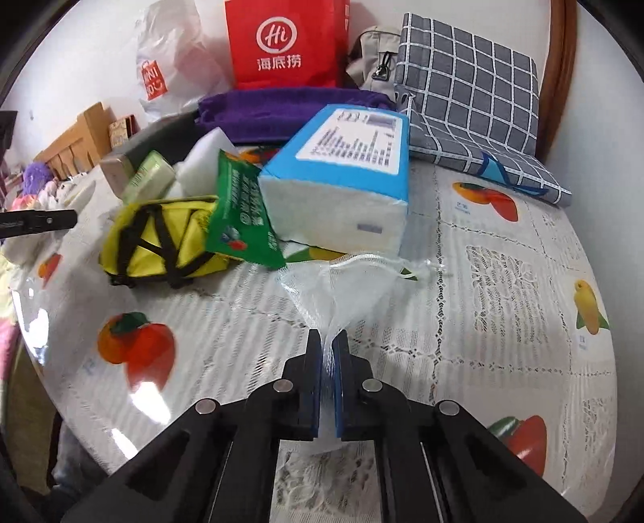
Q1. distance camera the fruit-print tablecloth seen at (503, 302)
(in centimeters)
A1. Approx. 14.6 centimeters

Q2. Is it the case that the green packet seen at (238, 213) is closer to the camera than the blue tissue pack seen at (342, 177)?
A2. No

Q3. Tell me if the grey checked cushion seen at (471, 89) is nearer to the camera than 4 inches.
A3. No

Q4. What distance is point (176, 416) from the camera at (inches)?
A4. Approx. 4.1 inches

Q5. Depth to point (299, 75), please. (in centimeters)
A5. Approx. 36.9 centimeters

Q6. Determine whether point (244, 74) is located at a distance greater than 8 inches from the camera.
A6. Yes

